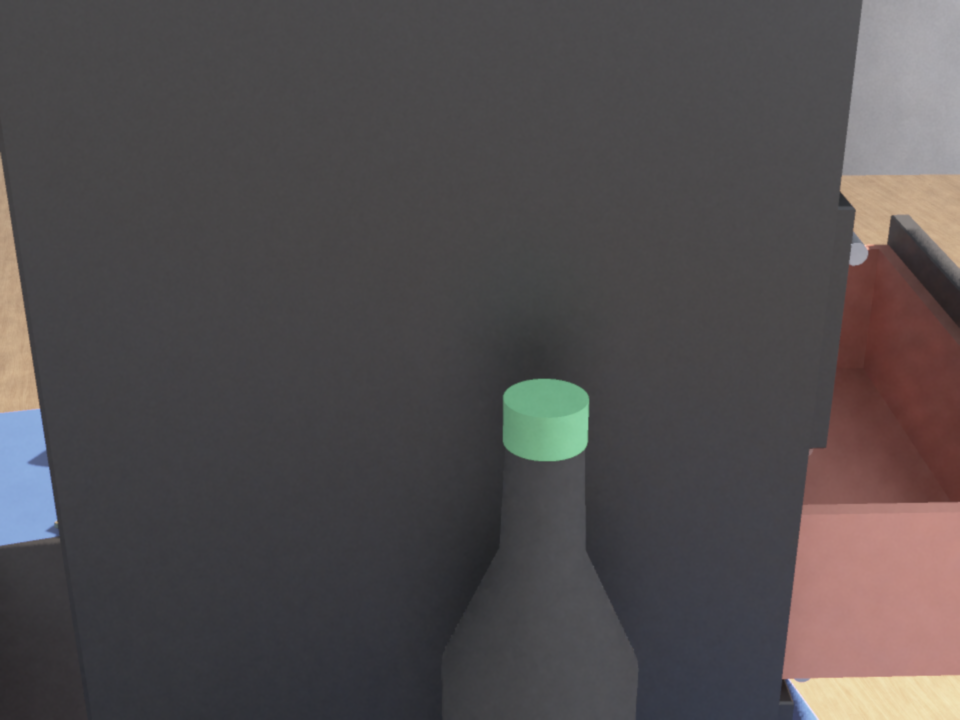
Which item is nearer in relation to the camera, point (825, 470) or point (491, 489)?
point (491, 489)

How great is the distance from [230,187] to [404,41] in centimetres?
8.2

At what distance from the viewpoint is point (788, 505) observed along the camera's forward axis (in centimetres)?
55.5

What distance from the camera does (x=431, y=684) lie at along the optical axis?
0.588 metres

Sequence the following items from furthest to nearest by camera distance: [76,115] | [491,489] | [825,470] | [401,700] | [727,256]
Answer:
[825,470]
[401,700]
[491,489]
[727,256]
[76,115]

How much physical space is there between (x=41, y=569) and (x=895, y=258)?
0.589 metres

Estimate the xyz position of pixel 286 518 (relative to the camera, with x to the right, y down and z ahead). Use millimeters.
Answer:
(-78, 64, 550)

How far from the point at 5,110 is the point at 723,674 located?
36.8 cm

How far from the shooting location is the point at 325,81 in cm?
47.5

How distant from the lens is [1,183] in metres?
4.505

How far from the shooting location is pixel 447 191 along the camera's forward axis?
0.493m

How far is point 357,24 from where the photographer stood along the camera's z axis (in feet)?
1.530

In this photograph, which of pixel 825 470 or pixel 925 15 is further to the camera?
pixel 825 470

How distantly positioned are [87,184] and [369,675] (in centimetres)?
23.8

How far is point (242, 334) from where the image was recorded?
51.4cm

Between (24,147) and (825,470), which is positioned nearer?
(24,147)

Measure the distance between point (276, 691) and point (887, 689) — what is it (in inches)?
70.87

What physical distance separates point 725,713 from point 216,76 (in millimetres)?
345

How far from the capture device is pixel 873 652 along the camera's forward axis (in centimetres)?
60.9

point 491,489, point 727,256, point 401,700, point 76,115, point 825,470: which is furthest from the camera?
point 825,470

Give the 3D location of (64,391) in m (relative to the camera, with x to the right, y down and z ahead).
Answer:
(-0.158, 0.012, 0.522)

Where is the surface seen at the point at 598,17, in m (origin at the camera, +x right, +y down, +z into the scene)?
(0.040, -0.117, 0.468)

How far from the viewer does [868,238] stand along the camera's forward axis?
4044 mm
